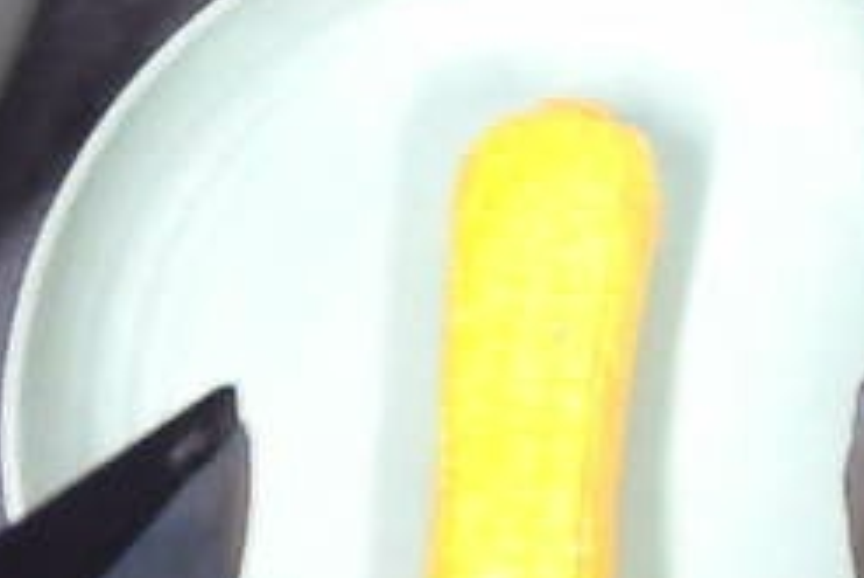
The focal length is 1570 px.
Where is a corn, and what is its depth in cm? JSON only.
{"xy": [561, 180], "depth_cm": 28.8}
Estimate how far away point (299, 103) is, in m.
0.327
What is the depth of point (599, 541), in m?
0.274
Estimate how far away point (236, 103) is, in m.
0.323
